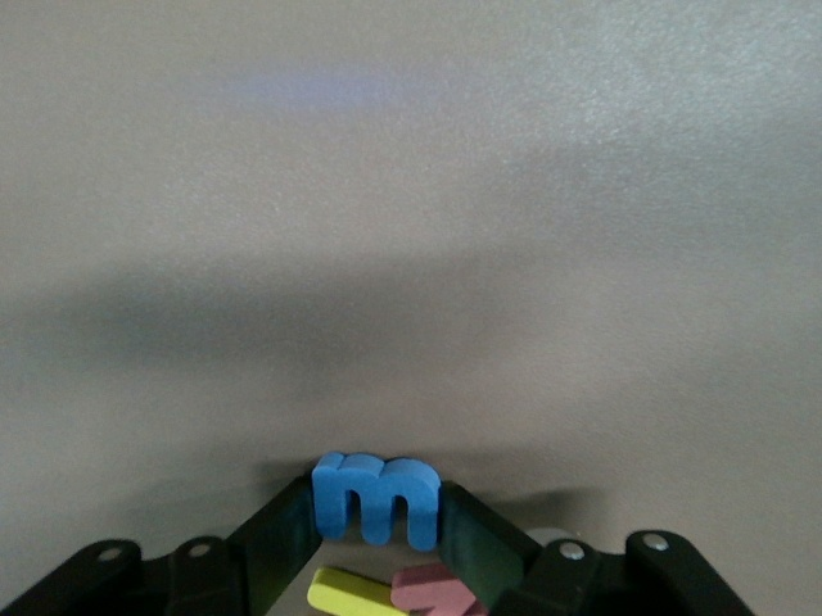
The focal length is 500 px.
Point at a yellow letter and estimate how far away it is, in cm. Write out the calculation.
Pixel: (353, 593)
Edges: (308, 591), (391, 591)
Size in the image = 391 - 308 = 83 px
True size ≈ 2.5 cm
Distance from the camera = focal length × true size / size in the image = 500 × 2.5 / 83 = 15.1 cm
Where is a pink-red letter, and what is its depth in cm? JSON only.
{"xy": [434, 590], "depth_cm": 14.7}
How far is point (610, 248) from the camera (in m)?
0.129
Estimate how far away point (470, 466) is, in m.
0.145
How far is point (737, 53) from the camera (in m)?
0.117
